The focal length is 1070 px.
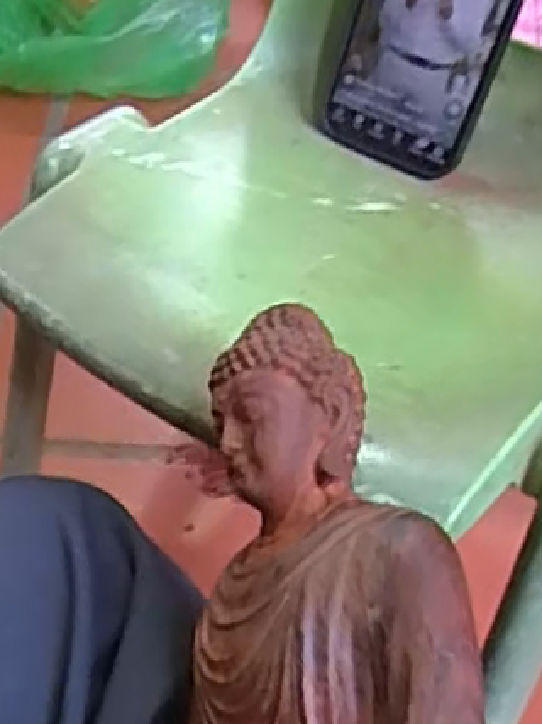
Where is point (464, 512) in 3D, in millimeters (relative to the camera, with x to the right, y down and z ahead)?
(72, 57, 400)

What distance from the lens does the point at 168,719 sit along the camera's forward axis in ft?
1.306

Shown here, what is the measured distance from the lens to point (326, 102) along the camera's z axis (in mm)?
594

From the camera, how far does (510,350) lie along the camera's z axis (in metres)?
0.459

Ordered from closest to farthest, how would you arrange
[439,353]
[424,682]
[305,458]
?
1. [424,682]
2. [305,458]
3. [439,353]

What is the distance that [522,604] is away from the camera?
0.460 metres

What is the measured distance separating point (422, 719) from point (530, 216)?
314 millimetres

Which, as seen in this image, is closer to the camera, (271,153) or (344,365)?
(344,365)

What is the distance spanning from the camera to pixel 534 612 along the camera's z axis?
0.461 meters

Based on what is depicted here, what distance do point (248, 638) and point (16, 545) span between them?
13.6 cm

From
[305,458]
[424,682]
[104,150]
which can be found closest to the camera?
[424,682]

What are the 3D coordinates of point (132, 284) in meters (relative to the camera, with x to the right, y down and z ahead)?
(-0.062, -0.034, 0.480)

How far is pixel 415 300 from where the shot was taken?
489mm

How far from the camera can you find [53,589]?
16.70 inches

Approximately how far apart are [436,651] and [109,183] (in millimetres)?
312

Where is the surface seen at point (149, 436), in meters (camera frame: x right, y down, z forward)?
(-0.087, 0.053, 0.757)

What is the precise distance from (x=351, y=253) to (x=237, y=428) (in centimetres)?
17.6

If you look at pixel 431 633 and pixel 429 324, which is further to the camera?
pixel 429 324

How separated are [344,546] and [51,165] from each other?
0.287 metres

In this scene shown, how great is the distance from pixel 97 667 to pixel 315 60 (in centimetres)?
34.7

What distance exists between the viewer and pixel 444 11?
54.9cm

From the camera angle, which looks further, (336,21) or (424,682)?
(336,21)

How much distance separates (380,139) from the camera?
58.4 centimetres
